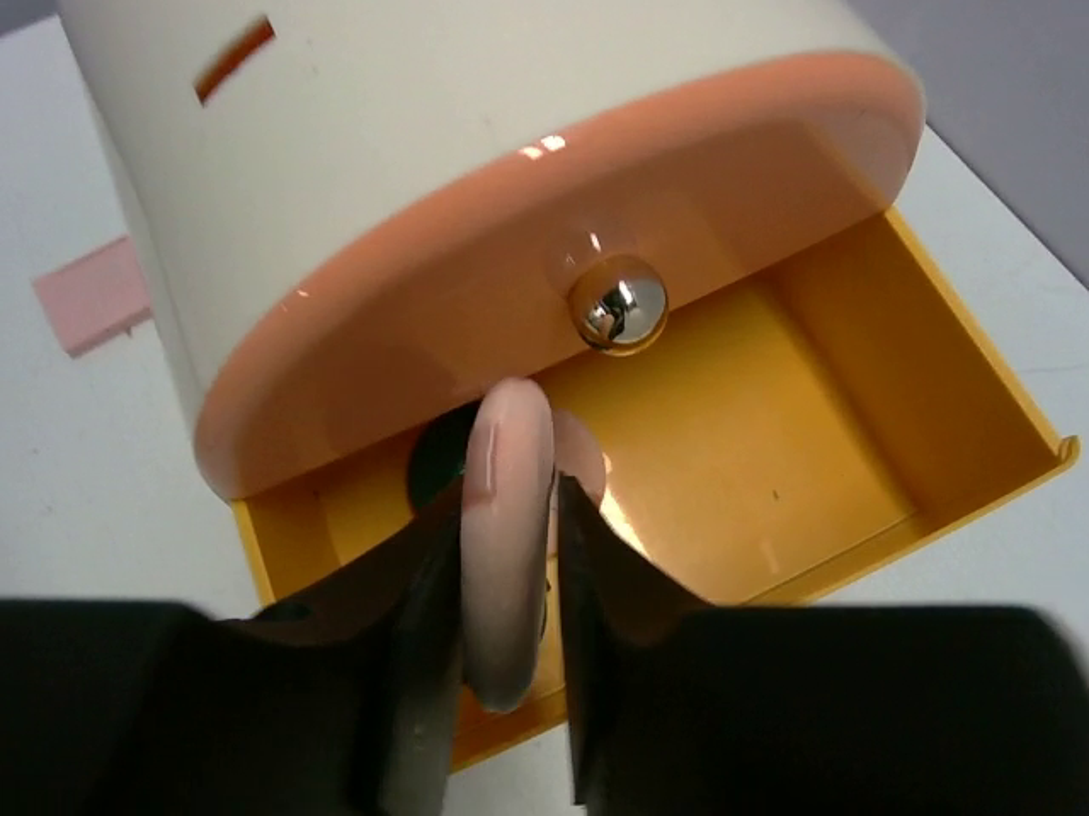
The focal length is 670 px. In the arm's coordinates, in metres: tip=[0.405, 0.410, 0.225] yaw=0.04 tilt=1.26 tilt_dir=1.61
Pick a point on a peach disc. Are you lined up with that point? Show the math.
Peach disc: at (507, 493)
Spot straight below the gripper: (516, 492)
Error right in the picture ≈ 0.000 m
Error up in the picture ≈ -0.011 m
Picture right, in the arm's axes = (cos(yaw), sin(yaw)) = (cos(0.04), sin(0.04)) = (0.999, 0.040)
Picture up, in the arm's axes = (-sin(yaw), cos(yaw)) = (-0.040, 0.999)
Move = error right · picture right + error up · picture up = 0.000 · (0.999, 0.040) + (-0.011) · (-0.040, 0.999) = (0.000, -0.011) m
Goal = tip + move = (0.405, 0.410) + (0.000, -0.011) = (0.405, 0.399) m
Distance to move = √(0.000² + (-0.011)²) = 0.011 m
Lined up (within 0.02 m)? 0.011 < 0.02, so yes
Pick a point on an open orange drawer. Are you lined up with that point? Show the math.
Open orange drawer: at (817, 391)
Spot straight below the gripper: (516, 492)
Error right in the picture ≈ 0.117 m
Error up in the picture ≈ 0.069 m
Picture right, in the arm's axes = (cos(yaw), sin(yaw)) = (cos(0.04), sin(0.04)) = (0.999, 0.040)
Picture up, in the arm's axes = (-sin(yaw), cos(yaw)) = (-0.040, 0.999)
Move = error right · picture right + error up · picture up = 0.117 · (0.999, 0.040) + 0.069 · (-0.040, 0.999) = (0.114, 0.074) m
Goal = tip + move = (0.405, 0.410) + (0.114, 0.074) = (0.519, 0.484) m
Distance to move = √(0.114² + 0.074²) = 0.136 m
Lined up (within 0.02 m)? 0.136 ≥ 0.02, so no
